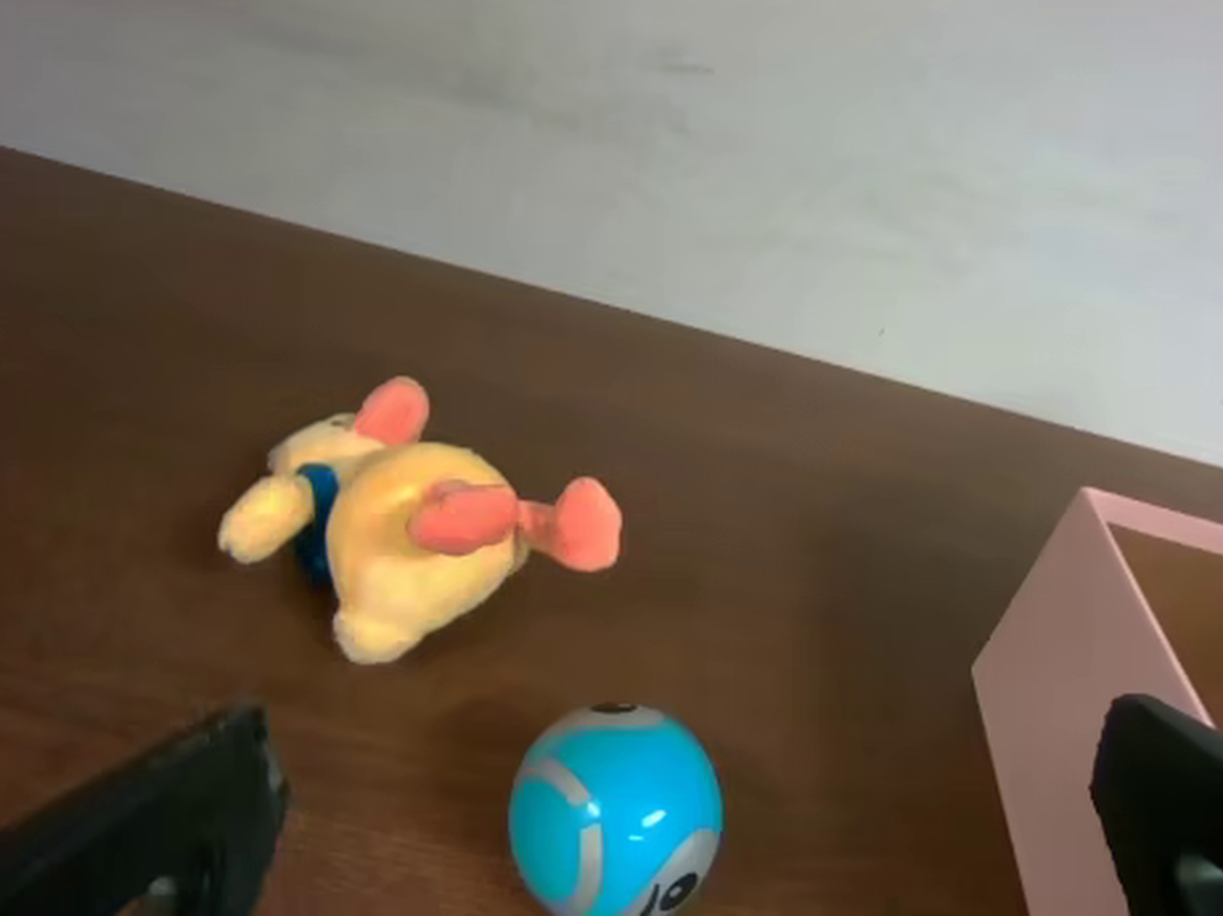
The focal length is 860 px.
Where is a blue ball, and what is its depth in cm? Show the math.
Pixel: (615, 792)
Edges: (509, 810), (721, 810)
Span in the image = 721 - 509 = 212 px
Physical span ≈ 5.6 cm
Depth = focal length * physical span / span in the image = 860 * 5.6 / 212 = 22.7 cm
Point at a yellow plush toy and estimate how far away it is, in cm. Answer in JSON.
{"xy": [408, 528], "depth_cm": 25.6}
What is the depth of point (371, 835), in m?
0.25
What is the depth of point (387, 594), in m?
0.28
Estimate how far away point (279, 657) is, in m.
0.29
